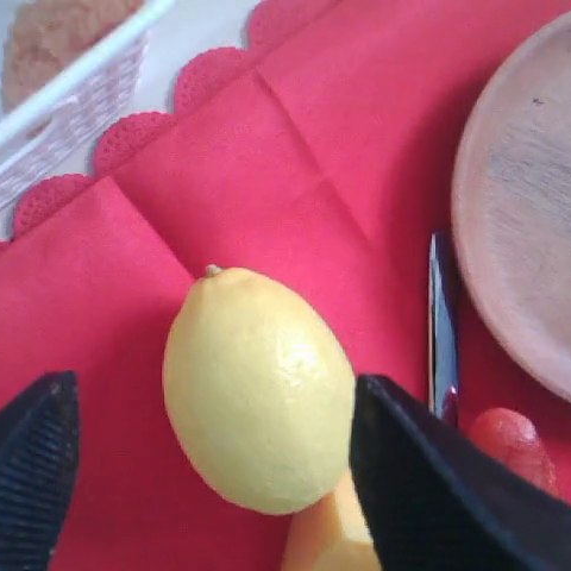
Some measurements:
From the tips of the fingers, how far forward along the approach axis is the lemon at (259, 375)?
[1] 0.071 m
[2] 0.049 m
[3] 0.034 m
3

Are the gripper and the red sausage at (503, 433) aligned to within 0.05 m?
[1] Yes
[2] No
2

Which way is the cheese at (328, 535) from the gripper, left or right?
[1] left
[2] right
2

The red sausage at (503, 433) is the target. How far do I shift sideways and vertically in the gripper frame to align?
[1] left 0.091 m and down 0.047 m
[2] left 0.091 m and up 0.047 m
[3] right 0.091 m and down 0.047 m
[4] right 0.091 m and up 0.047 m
3

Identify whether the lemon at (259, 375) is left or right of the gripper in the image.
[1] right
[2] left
1

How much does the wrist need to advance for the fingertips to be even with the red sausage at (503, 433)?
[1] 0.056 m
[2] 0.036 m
1

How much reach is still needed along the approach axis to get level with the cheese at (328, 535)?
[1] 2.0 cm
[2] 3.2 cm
2

